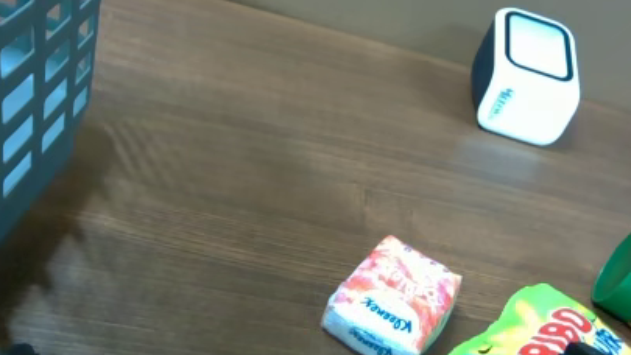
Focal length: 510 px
Query: So how far away from us is the point at (304,248) in this picture (millimeters)? A rough figure will do. Tell me briefly.
Result: 323 mm.
Query: Determine the distance from the point at (514,302) to the point at (605,66). (in millimeters) A rough figure will do. Tell me briefly.
Result: The distance is about 431 mm.
Query: From the camera's point of view, which is nearer: the point at (605,66) or the point at (240,260)? Tell me briefly.
Result: It looks like the point at (240,260) is nearer.
